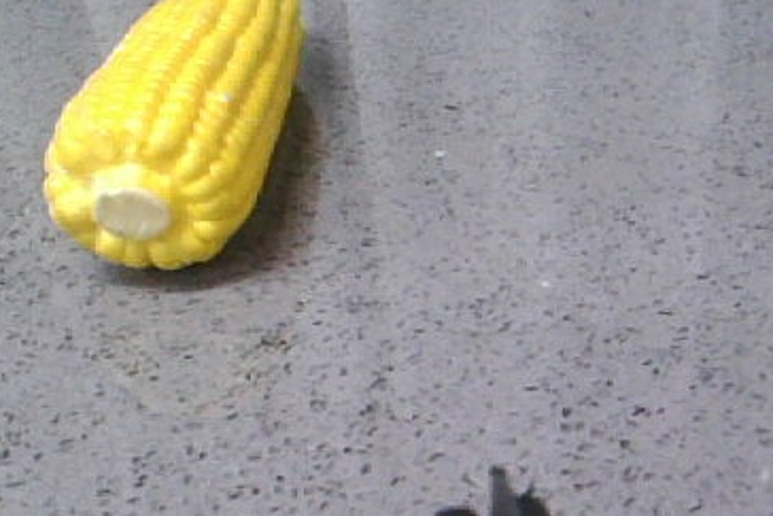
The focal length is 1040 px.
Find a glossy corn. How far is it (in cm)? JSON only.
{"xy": [181, 111], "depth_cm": 25.0}
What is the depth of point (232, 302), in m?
0.259
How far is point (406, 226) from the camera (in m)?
0.285
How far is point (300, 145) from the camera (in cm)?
33.1
